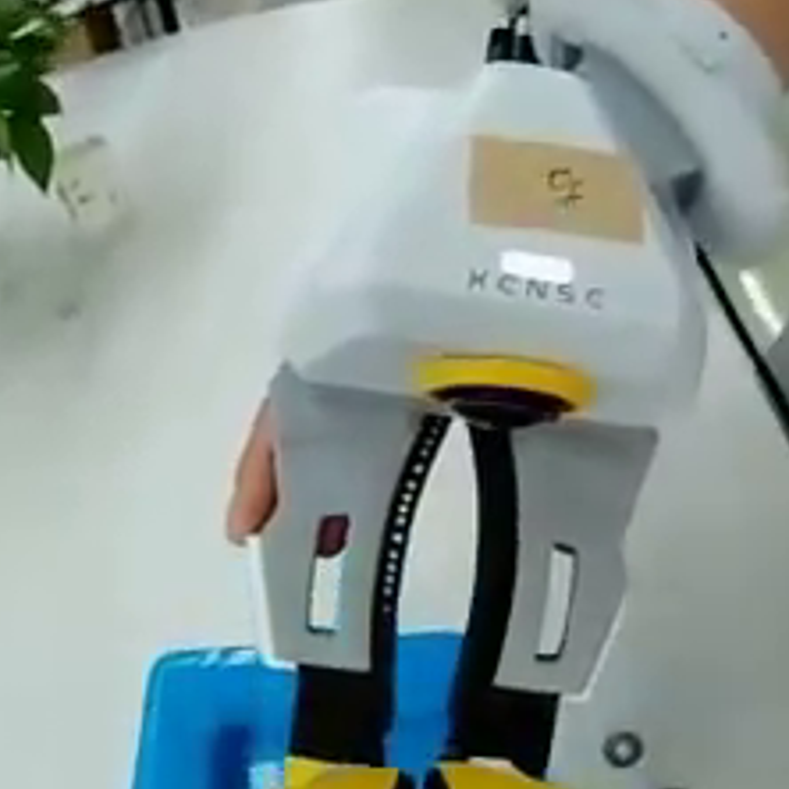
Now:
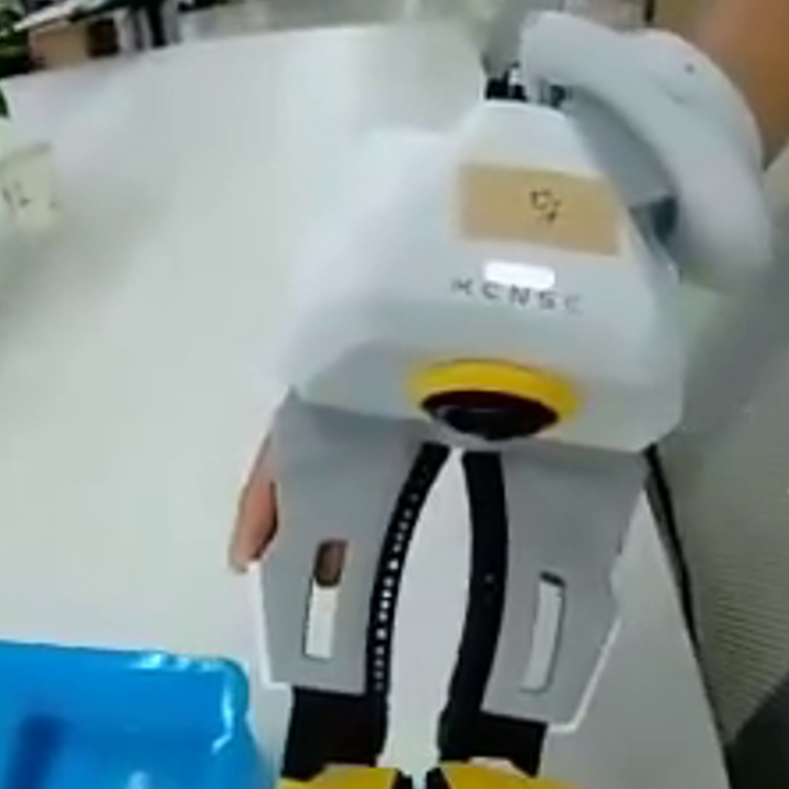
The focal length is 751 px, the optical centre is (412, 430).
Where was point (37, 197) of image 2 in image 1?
[96, 192]
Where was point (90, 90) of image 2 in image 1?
[125, 81]
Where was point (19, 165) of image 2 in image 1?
[74, 161]
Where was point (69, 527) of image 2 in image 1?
[215, 517]
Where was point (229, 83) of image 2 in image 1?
[256, 60]
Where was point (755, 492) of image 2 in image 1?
out of view
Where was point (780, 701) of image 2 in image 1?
out of view
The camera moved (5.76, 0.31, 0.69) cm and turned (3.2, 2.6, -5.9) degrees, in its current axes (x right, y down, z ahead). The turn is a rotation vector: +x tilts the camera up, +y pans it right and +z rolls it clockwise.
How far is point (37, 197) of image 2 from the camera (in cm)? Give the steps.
Match in image 1: (96, 192)
Lens distortion: too large to triangulate
Estimated depth ≈ 66.4 cm
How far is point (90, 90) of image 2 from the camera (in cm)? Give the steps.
Match in image 1: (125, 81)
Lens distortion: too large to triangulate
Estimated depth ≈ 121.1 cm
